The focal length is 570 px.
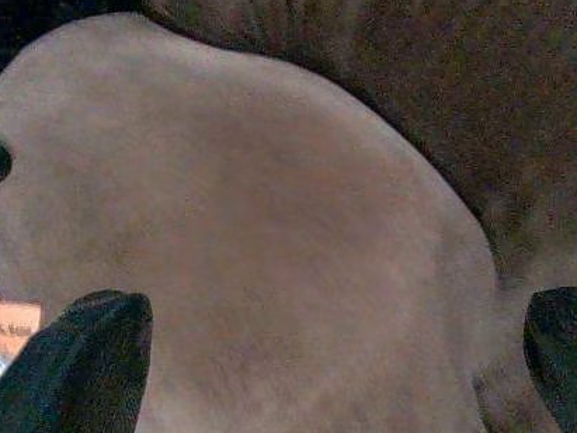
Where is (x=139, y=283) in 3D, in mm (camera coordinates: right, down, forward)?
(-126, 57, 476)

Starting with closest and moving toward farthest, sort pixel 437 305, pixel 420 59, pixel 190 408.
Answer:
pixel 190 408 → pixel 437 305 → pixel 420 59

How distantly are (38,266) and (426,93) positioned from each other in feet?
1.64

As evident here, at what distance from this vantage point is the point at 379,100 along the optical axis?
2.580 ft

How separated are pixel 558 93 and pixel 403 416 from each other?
0.38 meters

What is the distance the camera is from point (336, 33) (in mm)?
800

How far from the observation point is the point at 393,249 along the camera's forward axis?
57.9 centimetres

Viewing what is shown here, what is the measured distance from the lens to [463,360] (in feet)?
1.71

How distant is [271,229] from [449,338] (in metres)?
0.20

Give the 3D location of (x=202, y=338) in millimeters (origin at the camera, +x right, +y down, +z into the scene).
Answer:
(-70, 100, 454)

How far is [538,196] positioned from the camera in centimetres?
58.6

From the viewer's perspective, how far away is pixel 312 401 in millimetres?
444

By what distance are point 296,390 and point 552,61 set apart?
444mm

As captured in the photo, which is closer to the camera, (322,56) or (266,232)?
(266,232)

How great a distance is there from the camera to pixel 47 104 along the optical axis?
1.999 feet

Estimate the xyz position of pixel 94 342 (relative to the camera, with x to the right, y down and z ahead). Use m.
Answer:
(-0.026, 0.017, 0.075)

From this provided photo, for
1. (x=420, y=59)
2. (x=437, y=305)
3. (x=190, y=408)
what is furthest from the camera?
(x=420, y=59)

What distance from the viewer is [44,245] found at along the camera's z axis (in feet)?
1.64

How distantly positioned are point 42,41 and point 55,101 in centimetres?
16.4

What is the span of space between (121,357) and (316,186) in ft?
1.73

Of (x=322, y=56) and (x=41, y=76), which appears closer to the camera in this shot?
(x=41, y=76)

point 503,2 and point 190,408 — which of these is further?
point 503,2

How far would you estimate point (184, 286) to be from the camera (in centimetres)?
47.9
